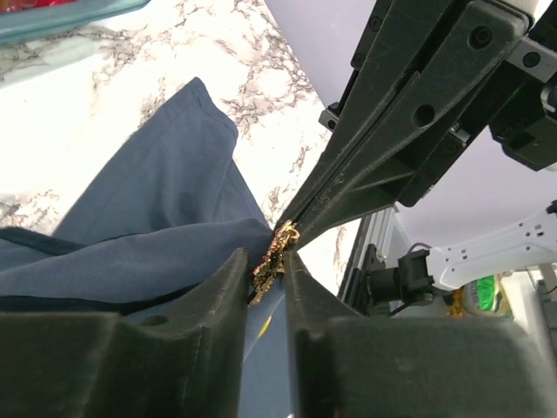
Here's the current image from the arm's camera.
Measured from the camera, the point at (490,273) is 19.5 inches away.
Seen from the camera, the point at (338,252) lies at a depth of 24.6 inches.
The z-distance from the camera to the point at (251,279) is 5.5 inches.
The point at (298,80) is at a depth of 26.8 inches.
